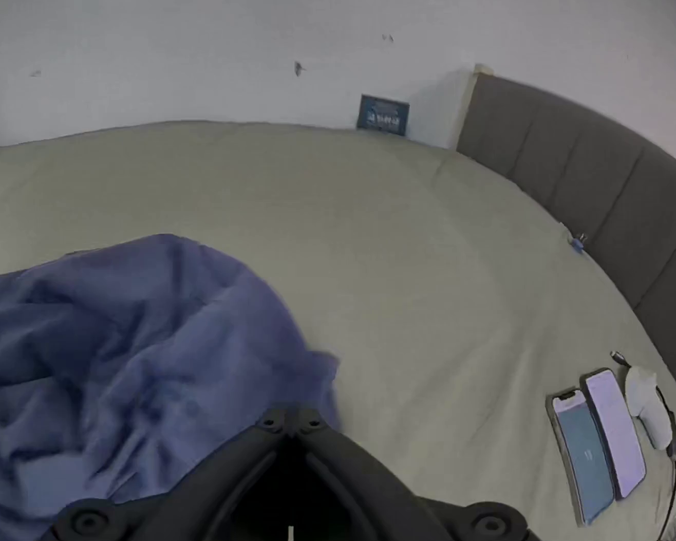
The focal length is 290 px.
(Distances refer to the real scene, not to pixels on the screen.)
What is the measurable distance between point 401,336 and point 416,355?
2.3 cm

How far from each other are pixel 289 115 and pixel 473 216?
687 mm

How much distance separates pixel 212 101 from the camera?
0.778 m

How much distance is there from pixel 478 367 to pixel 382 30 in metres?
0.982

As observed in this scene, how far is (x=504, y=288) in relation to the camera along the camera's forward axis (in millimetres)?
344

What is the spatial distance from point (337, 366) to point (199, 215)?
0.867ft

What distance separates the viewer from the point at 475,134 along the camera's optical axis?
82.2 centimetres

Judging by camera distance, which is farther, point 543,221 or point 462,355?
point 543,221

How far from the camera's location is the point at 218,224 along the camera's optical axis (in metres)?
0.337

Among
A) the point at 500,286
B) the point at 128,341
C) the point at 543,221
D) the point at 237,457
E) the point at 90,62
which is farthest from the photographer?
the point at 90,62

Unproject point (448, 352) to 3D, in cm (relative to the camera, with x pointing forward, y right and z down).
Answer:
(25.7, 10.5, 7.5)

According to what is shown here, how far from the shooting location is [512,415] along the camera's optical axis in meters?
0.216

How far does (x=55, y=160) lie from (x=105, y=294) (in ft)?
2.123

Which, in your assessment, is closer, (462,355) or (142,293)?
(142,293)

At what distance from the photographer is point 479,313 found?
30.2 centimetres

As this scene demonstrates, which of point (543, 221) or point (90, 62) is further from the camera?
point (90, 62)

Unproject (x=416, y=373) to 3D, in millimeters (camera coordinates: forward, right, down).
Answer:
(234, 68, 86)

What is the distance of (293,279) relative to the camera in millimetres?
288

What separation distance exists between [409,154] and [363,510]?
790 millimetres

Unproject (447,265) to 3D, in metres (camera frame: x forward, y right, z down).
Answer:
(0.357, 0.139, -0.006)

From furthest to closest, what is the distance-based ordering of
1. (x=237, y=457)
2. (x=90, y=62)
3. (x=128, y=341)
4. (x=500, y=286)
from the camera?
(x=90, y=62) > (x=500, y=286) > (x=128, y=341) > (x=237, y=457)

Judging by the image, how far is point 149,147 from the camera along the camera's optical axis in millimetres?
529

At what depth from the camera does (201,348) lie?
0.530ft
